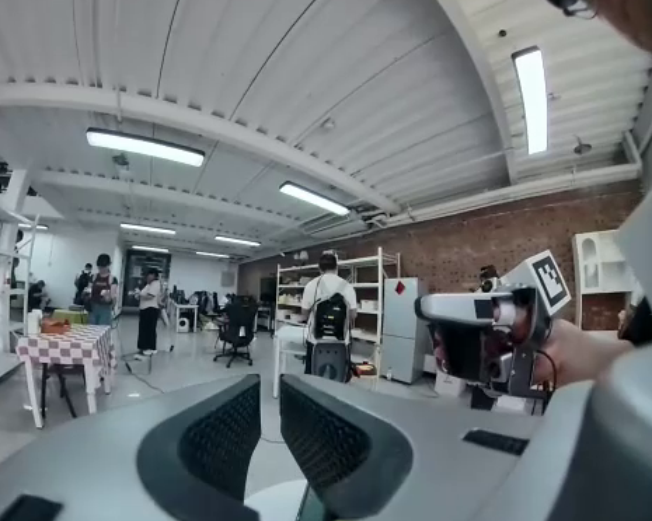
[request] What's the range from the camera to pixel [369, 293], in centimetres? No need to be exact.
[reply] Approximately 415 centimetres.
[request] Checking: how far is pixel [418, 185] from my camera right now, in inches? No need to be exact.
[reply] Looks like 127 inches.
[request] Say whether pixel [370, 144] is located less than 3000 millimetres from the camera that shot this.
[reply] yes
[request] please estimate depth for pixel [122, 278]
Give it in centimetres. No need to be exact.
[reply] That's 369 centimetres.
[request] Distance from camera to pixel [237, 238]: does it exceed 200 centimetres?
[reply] yes
